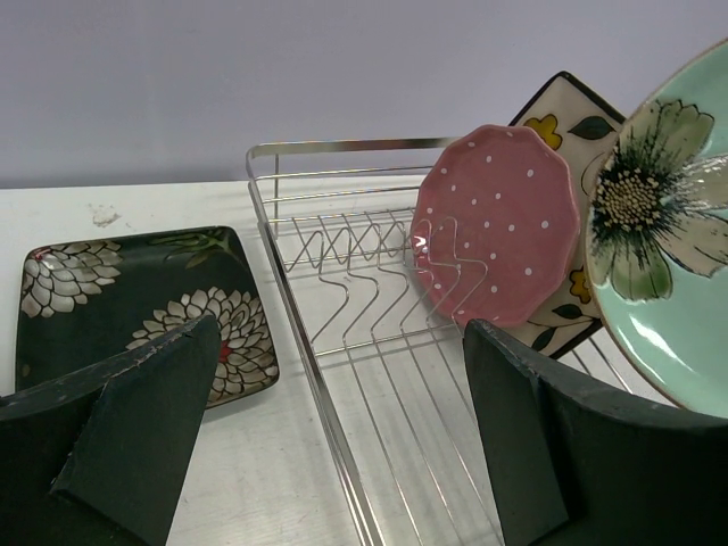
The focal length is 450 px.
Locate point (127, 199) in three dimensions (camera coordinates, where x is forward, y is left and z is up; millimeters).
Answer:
(498, 255, 87)

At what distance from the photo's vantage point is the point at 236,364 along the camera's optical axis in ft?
1.275

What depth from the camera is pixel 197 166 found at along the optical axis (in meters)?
0.537

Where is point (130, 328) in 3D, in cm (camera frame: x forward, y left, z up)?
(39.2, 19.9, -4.5)

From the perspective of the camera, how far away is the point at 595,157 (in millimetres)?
385

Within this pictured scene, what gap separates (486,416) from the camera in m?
0.124

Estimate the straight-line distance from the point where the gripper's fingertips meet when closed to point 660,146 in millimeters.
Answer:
187

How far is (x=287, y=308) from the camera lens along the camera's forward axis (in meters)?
0.397

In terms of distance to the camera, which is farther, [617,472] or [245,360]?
[245,360]

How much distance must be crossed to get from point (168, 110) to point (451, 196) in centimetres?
31.3

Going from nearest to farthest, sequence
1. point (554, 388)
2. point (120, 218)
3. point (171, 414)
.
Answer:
point (554, 388), point (171, 414), point (120, 218)

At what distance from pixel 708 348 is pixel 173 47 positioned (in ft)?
1.571

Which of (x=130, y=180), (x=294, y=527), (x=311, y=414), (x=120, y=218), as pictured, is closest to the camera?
(x=294, y=527)

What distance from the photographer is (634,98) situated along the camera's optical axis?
66.5cm

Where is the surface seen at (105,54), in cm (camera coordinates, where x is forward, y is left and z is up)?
(40.8, 23.1, 20.6)

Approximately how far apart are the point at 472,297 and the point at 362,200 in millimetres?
213

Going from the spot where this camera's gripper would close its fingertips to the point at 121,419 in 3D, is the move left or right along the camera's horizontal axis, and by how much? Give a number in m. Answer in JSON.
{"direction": "left", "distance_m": 0.042}

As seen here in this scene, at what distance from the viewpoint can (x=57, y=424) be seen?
71mm

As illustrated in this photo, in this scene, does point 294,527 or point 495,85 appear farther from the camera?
point 495,85

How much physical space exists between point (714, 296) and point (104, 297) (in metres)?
0.448

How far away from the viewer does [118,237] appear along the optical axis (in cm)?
46.3

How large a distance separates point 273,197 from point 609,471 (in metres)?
0.520

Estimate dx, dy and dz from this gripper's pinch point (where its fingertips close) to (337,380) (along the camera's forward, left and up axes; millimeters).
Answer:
(266, 11, -79)

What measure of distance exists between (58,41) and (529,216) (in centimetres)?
44.2

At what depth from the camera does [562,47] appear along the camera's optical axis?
55.2cm

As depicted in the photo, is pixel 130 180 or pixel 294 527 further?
pixel 130 180

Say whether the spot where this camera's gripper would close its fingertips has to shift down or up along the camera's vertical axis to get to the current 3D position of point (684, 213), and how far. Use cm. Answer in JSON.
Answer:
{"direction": "up", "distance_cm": 4.8}
